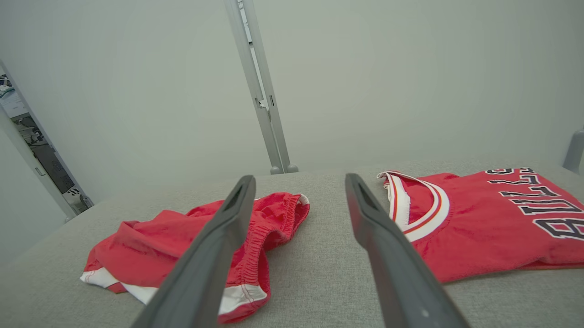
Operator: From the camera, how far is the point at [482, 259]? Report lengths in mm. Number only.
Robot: 210
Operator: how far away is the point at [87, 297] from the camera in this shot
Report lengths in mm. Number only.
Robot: 292
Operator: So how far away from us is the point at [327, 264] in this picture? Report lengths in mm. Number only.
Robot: 260
